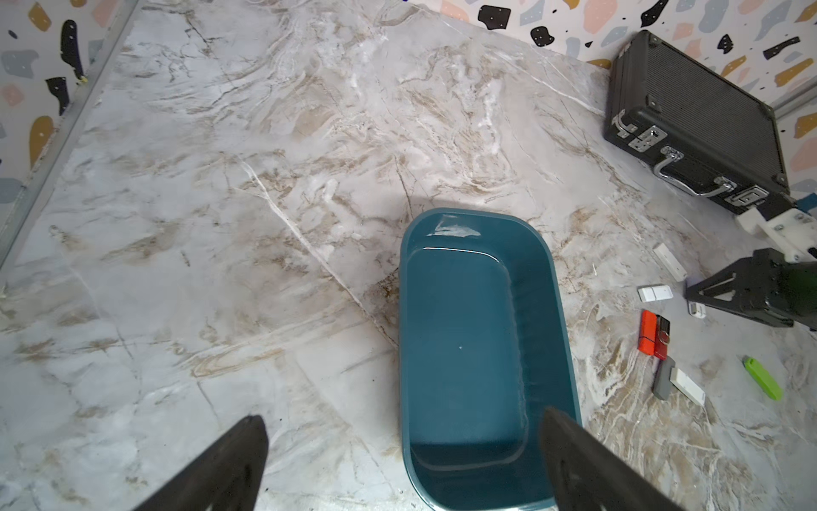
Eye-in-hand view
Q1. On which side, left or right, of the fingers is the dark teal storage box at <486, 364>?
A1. Right

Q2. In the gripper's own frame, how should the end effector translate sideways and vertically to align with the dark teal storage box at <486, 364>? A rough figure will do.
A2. 4 inches to the right, 6 inches down

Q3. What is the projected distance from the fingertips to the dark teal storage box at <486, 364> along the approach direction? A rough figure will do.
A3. Around 7 inches

